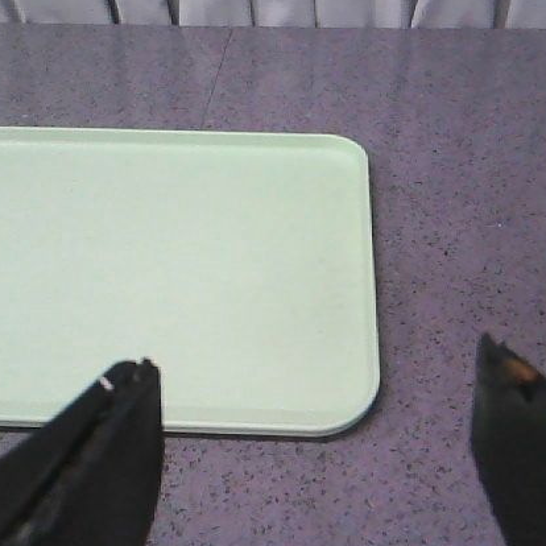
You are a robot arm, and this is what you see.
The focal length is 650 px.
What lateral offset separates the light-green rectangular plastic tray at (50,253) from the gripper's fingertips? Use inches. Positive means right. -6.5
